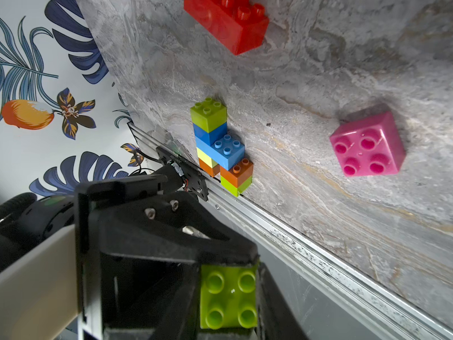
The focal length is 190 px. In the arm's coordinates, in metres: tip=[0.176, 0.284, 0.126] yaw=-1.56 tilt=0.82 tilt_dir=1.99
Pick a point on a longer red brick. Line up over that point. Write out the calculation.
Longer red brick: pixel (228, 20)
Spot straight below the gripper: (334, 155)
Gap right in the image ≈ -0.090 m
Gap up in the image ≈ 0.080 m
Image right, in the arm's axes = (cos(yaw), sin(yaw)) = (cos(-1.56), sin(-1.56)) = (0.011, -1.000)
Image up, in the arm's axes = (-sin(yaw), cos(yaw)) = (1.000, 0.011)
Move = gap right * image right + gap up * image up = -0.090 * (0.011, -1.000) + 0.080 * (1.000, 0.011) = (0.079, 0.091) m
Target = tip + move = (0.176, 0.284) + (0.079, 0.091) = (0.255, 0.375) m
Distance to move = sqrt(0.079^2 + 0.091^2) = 0.121 m
Lined up to begin with (within 0.02 m)? 0.121 >= 0.02, so no
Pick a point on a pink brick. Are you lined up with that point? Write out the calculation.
Pink brick: pixel (368, 144)
Spot straight below the gripper: (334, 155)
Gap right in the image ≈ 0.017 m
Gap up in the image ≈ 0.031 m
Image right, in the arm's axes = (cos(yaw), sin(yaw)) = (cos(-1.56), sin(-1.56)) = (0.011, -1.000)
Image up, in the arm's axes = (-sin(yaw), cos(yaw)) = (1.000, 0.011)
Move = gap right * image right + gap up * image up = 0.017 * (0.011, -1.000) + 0.031 * (1.000, 0.011) = (0.031, -0.017) m
Target = tip + move = (0.176, 0.284) + (0.031, -0.017) = (0.207, 0.267) m
Distance to move = sqrt(0.031^2 + (-0.017)^2) = 0.035 m
Lined up (within 0.02 m)? 0.035 >= 0.02, so no
